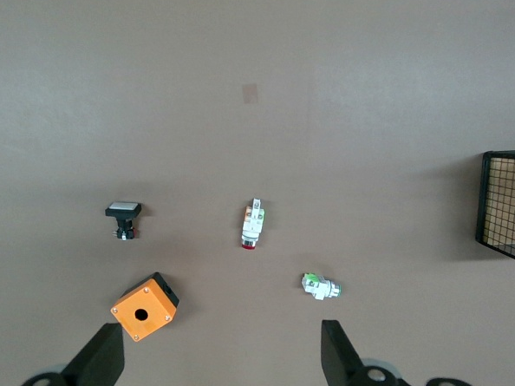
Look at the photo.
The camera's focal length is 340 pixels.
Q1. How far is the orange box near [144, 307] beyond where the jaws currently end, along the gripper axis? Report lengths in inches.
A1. 14.3 inches

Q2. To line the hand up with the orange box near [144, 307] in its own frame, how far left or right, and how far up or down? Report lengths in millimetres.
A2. 153 millimetres left / 139 millimetres down

